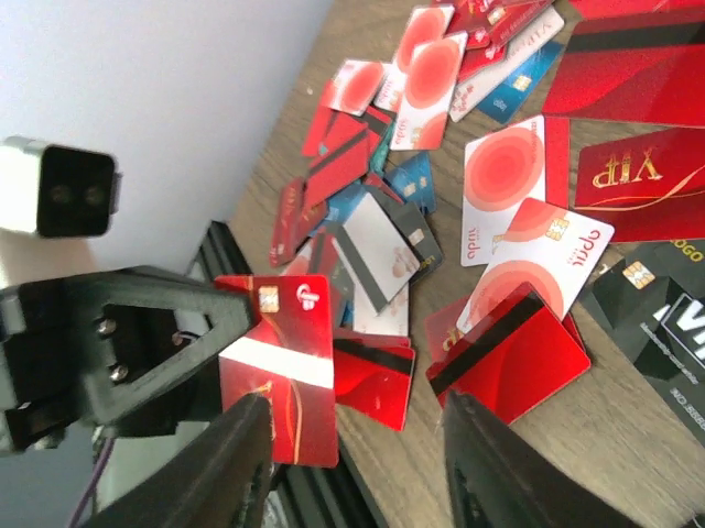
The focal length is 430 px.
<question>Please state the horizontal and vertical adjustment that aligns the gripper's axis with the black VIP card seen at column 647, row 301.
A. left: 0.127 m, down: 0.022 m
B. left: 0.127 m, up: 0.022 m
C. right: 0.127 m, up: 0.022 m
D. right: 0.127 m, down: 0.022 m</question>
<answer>D</answer>
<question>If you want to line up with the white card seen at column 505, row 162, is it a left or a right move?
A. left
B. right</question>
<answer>B</answer>
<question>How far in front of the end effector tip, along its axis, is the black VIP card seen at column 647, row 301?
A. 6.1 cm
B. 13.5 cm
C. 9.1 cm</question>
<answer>C</answer>
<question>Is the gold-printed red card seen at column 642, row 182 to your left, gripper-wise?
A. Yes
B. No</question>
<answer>B</answer>
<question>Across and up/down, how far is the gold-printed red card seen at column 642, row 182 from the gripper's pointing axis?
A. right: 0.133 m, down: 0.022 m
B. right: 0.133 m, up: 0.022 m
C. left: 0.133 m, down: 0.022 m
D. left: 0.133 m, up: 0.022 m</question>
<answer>B</answer>
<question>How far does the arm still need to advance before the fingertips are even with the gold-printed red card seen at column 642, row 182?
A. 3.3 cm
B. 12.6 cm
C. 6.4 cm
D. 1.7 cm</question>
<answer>B</answer>
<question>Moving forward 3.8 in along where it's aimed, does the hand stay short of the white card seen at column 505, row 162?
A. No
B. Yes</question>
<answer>B</answer>
